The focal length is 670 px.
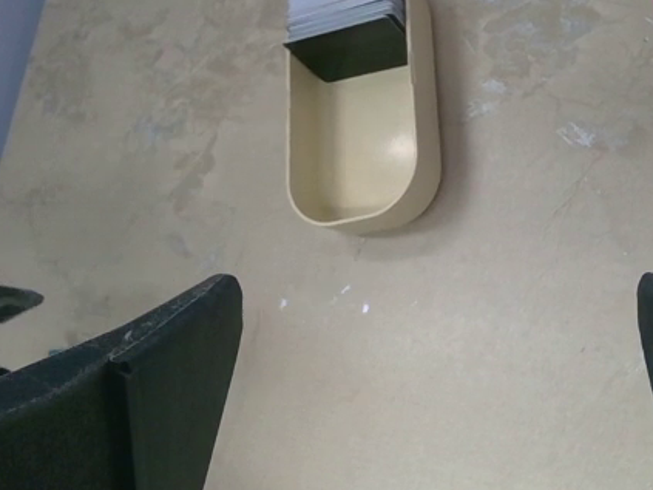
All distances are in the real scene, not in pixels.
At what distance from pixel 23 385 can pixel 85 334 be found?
1.844 ft

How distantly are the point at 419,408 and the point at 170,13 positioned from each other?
1.445ft

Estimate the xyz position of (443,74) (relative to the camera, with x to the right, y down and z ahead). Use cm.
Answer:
(8.3, -12.0, 46.2)

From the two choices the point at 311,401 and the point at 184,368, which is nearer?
the point at 184,368

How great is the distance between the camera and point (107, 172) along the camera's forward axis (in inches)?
25.89

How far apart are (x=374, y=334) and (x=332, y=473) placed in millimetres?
95

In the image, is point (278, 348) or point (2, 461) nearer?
point (2, 461)

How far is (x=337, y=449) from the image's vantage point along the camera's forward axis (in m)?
0.46

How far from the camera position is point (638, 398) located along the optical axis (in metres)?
0.35

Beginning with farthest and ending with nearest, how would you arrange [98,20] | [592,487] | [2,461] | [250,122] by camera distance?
[98,20], [250,122], [592,487], [2,461]

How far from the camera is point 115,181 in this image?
25.48 inches

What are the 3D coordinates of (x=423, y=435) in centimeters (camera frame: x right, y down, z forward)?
(6.2, 11.9, 42.2)

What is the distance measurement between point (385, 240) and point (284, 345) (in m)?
0.11

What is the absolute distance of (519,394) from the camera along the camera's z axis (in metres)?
0.39

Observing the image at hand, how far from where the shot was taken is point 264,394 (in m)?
0.50

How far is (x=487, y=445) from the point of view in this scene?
1.301 ft

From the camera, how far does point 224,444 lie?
515 millimetres

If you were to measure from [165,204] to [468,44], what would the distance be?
11.59 inches

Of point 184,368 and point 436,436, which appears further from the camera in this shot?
point 436,436

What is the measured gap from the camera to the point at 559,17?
0.42m

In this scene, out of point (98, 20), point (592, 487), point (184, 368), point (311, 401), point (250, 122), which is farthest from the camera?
point (98, 20)

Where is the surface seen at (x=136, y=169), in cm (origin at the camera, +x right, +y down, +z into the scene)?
(-16.6, -6.8, 63.3)

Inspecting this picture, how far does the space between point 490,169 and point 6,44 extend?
0.61m
